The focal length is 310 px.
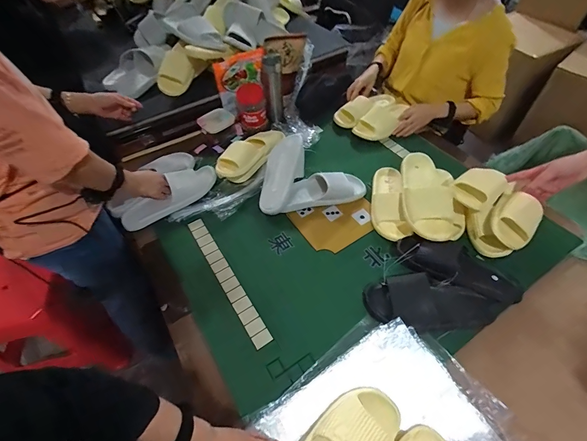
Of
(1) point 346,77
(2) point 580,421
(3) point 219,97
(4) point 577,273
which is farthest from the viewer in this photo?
(1) point 346,77

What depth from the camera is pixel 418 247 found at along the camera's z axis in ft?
2.303

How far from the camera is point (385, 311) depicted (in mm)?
670

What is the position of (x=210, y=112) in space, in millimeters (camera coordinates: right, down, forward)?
(-272, -353, 1021)

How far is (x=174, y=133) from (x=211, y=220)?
0.387 metres

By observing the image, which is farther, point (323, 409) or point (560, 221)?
point (560, 221)

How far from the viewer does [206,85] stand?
3.333 ft

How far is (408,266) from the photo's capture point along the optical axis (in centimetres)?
68.5

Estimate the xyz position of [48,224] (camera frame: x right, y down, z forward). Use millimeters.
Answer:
(-514, 7, 653)

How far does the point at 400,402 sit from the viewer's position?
0.562 meters

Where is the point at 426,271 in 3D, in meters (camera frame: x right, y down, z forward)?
(0.285, 0.110, 0.668)

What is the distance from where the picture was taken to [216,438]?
1.508 feet

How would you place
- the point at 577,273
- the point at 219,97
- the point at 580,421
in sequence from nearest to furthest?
1. the point at 580,421
2. the point at 577,273
3. the point at 219,97

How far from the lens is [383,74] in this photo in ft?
3.818

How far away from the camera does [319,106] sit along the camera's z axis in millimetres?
1133

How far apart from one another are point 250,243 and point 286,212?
0.423 ft

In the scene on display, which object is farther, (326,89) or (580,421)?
(326,89)

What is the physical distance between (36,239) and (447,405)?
2.876ft

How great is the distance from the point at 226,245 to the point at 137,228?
251mm

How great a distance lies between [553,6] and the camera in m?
1.543

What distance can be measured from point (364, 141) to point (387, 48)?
1.380 ft

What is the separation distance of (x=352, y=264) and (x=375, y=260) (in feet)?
0.183

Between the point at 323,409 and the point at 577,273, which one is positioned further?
the point at 577,273
